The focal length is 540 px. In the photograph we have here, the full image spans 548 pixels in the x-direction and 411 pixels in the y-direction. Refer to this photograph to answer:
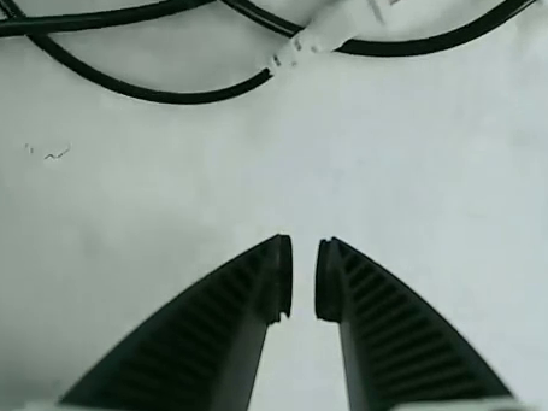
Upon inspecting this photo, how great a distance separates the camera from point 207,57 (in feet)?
0.540

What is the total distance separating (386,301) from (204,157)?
0.312 ft

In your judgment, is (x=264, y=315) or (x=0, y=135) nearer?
(x=264, y=315)

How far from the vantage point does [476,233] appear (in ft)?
0.599

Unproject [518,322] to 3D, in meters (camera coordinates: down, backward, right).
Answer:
(0.044, -0.196, 0.091)

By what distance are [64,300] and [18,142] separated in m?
0.060

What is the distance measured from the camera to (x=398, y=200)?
18.0 centimetres

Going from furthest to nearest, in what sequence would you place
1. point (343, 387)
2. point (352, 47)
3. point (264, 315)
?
point (343, 387)
point (352, 47)
point (264, 315)

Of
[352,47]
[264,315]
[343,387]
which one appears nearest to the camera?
[264,315]

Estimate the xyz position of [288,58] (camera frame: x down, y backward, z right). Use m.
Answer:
(-0.040, -0.148, 0.004)

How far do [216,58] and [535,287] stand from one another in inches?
5.35

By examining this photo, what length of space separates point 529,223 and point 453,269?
0.100 ft

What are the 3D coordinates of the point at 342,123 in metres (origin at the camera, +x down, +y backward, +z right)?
(-0.026, -0.170, 0.022)

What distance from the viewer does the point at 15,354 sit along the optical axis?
22.0cm

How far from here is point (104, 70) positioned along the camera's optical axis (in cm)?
16.9

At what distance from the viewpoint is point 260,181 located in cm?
18.1

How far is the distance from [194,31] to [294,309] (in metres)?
0.103

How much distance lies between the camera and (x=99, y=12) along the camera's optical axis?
0.156 meters

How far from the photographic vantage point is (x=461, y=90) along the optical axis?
0.535 feet

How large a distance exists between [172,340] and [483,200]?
122 mm

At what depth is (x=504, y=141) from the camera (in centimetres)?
16.8

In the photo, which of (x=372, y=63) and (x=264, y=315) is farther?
(x=372, y=63)
